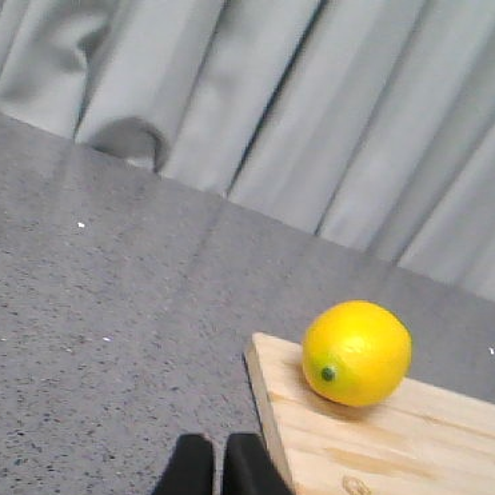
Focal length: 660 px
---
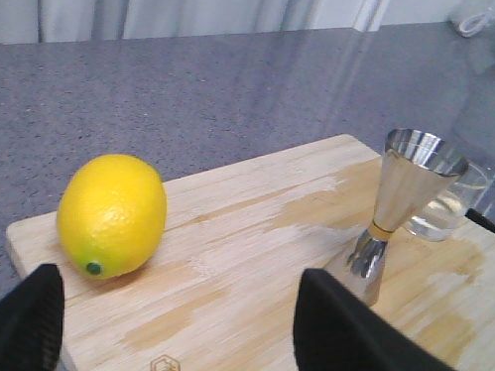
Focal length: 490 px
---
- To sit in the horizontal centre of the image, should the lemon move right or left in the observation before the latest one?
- Left
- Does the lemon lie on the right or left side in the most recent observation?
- Left
